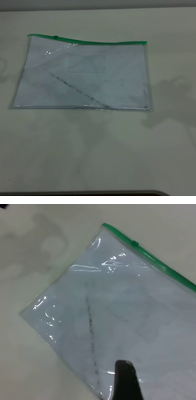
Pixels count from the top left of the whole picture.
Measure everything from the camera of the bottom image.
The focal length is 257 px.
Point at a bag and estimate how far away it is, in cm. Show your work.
Position in the image: (121, 314)
Endpoints: (87, 385), (186, 279)
Size in the image = √((186 - 87)² + (385 - 279)²) = 145 px
Real size ≈ 22.5 cm
Distance = focal length · real size / size in the image = 257 · 22.5 / 145 = 39.9 cm
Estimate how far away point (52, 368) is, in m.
0.403
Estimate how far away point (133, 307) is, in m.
0.411
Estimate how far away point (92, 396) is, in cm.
37.0
